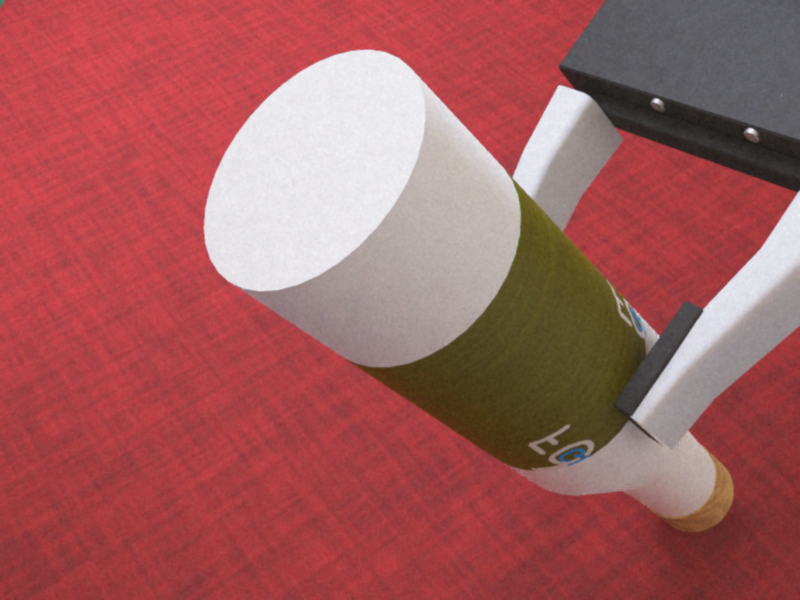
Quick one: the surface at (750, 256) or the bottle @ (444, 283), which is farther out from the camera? The surface at (750, 256)
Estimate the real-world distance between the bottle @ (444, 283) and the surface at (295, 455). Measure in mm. Around 214 mm
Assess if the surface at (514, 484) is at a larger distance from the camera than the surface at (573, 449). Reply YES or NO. YES
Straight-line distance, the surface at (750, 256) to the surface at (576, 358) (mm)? Around 250 mm
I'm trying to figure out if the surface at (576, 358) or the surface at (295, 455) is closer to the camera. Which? The surface at (576, 358)
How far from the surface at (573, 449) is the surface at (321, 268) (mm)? Around 107 mm
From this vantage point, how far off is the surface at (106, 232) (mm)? Around 498 mm
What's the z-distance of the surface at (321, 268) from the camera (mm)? Around 203 mm
